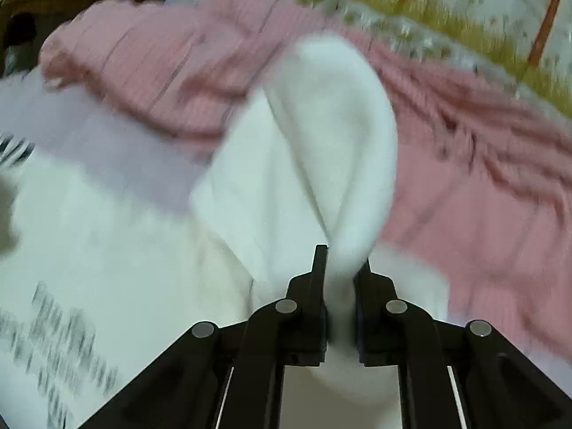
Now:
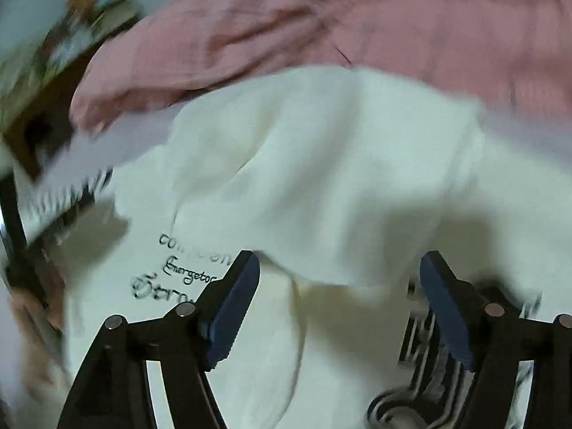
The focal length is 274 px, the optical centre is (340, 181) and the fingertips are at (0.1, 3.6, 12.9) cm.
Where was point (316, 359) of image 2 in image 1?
out of view
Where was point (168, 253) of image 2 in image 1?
[40, 312]
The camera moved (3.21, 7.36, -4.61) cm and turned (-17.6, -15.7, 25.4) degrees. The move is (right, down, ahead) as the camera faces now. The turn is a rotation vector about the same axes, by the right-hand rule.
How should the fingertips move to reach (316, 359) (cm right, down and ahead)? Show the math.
Same point in image 1: out of view, so can't triangulate
Depth by eye ≈ 15.7 cm
Right of the camera ≈ -1.6 cm
Down from the camera ≈ 12.1 cm
Offset = (right, down, depth) - fingertips = (-1.6, 12.1, 15.7) - (0.1, 3.6, 12.9) = (-1.7, 8.5, 2.8) cm
Would closing now pinch that exact spot? no
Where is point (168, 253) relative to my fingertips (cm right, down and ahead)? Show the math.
Same point in image 1: (40, 312)
Lens distortion: too large to triangulate
Depth by eye ≈ 22.4 cm
Right of the camera ≈ -16.9 cm
Down from the camera ≈ 7.1 cm
Offset = (right, down, depth) - fingertips = (-16.9, 7.1, 22.4) - (0.1, 3.6, 12.9) = (-17.0, 3.5, 9.5) cm
Would closing now pinch that exact spot? no
